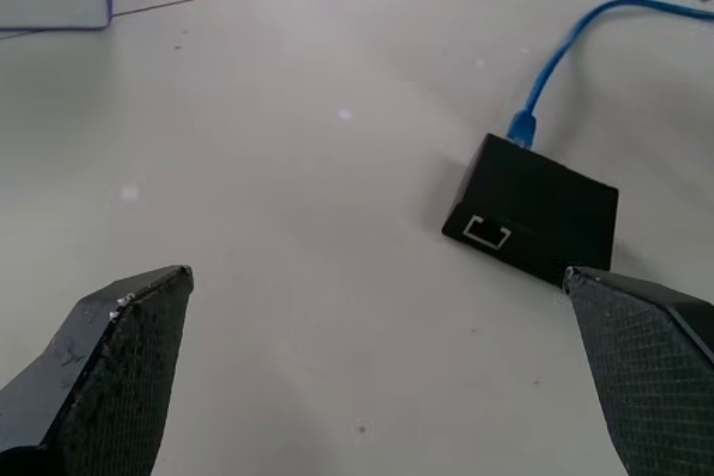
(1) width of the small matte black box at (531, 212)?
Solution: 5.7 cm.
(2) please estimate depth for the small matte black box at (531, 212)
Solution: 19.7 cm.
